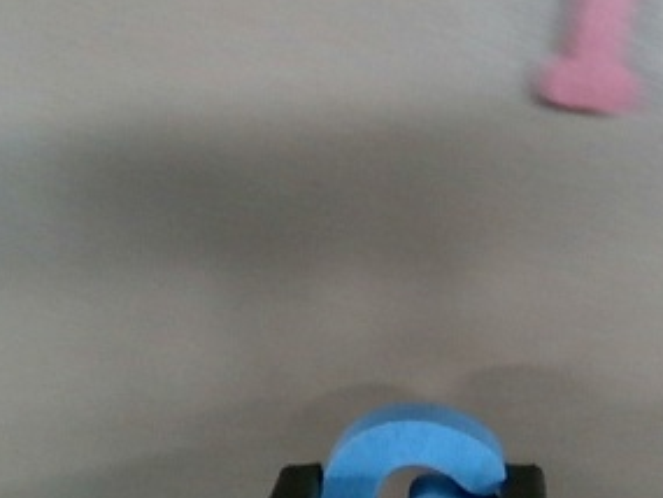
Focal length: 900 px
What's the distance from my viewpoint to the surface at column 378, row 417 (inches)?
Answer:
The depth is 5.9 inches.
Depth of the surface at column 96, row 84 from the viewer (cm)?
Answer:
The camera is 17.1 centimeters from the surface at column 96, row 84.
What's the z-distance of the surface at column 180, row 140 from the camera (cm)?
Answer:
Depth: 17.0 centimeters.
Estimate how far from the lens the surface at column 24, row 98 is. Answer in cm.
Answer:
17.3 centimeters, roughly.
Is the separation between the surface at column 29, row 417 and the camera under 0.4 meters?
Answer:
yes
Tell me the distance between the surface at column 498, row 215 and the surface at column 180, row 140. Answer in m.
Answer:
They're about 0.060 meters apart.
